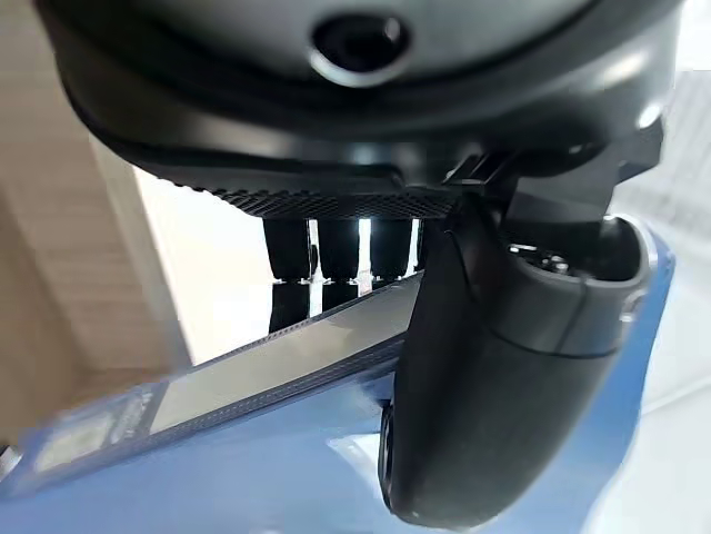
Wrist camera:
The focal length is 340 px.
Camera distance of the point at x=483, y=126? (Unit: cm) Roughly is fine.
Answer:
5
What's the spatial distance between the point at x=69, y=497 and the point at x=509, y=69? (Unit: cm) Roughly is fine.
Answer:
19
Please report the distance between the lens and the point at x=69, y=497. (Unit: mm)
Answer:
126
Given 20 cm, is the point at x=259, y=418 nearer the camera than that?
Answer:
Yes.
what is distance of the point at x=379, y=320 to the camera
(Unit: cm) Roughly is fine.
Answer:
11
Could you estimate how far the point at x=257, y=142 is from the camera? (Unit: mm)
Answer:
55
